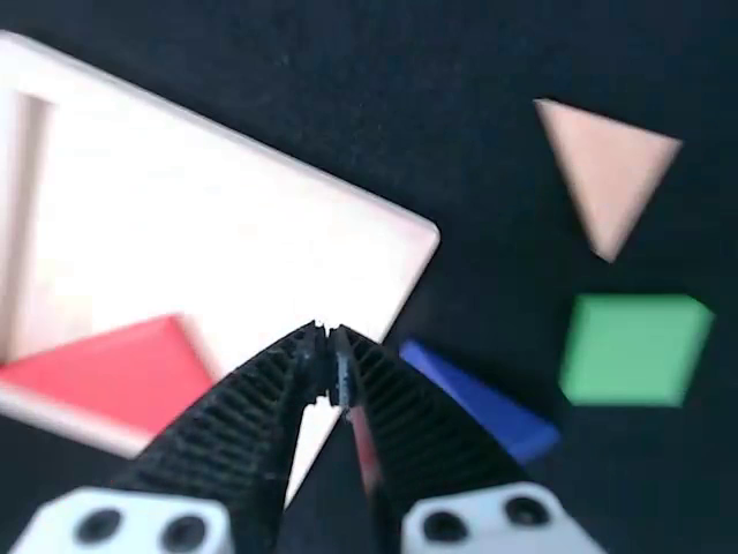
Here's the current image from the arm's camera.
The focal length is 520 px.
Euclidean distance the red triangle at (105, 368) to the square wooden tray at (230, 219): 0.072 m.
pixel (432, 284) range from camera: 0.173 m.
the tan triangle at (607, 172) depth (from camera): 0.153 m.
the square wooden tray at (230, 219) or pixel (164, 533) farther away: The square wooden tray at (230, 219).
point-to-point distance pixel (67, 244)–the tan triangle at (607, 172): 0.166 m.
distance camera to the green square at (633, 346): 0.170 m.
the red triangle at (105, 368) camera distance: 0.183 m.
